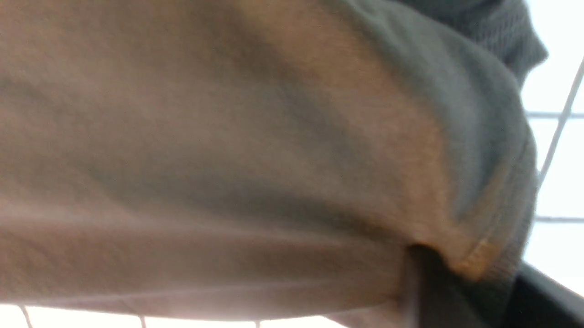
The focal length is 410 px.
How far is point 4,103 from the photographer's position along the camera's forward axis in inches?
4.62

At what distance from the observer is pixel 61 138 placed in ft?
0.40

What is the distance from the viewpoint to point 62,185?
0.404 ft

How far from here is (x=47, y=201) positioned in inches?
4.85

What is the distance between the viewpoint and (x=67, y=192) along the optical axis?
123 mm
